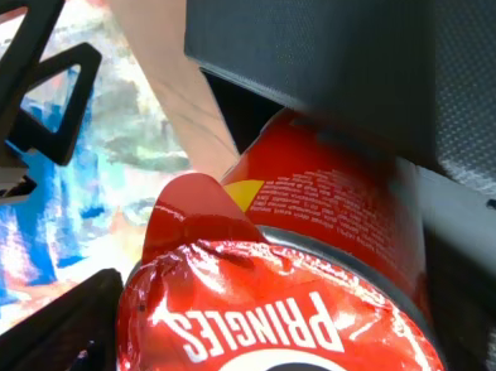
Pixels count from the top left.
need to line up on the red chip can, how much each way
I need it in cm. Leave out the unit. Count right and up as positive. [0.1, 1.7]
